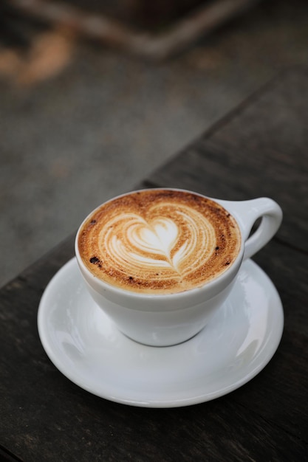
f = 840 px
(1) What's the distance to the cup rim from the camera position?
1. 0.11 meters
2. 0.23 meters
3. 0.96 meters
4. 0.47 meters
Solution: 4
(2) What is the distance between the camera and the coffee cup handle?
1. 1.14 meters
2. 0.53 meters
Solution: 2
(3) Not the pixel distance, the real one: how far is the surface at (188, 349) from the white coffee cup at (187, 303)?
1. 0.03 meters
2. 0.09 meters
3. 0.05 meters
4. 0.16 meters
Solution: 3
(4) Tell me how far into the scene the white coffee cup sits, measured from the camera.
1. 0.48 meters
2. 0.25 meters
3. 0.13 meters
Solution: 1
